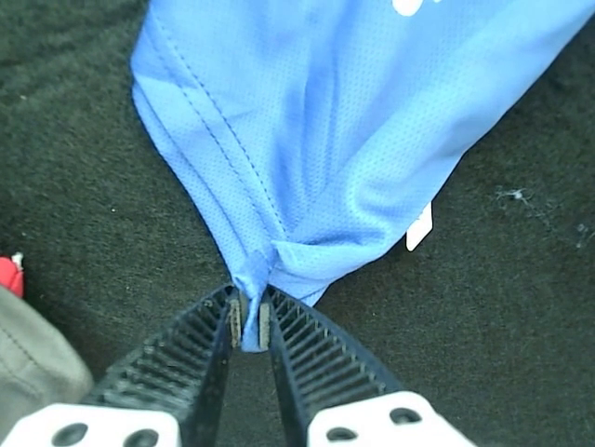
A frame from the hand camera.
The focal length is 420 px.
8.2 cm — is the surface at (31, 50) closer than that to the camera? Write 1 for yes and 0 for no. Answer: 0
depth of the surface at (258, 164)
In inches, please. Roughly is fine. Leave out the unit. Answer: 5
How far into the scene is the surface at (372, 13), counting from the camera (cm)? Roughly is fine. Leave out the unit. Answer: 13
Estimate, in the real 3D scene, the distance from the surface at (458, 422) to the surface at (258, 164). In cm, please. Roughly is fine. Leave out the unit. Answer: 13
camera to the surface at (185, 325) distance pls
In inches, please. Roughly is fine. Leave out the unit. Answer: 4
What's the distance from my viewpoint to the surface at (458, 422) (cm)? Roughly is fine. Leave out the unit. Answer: 17
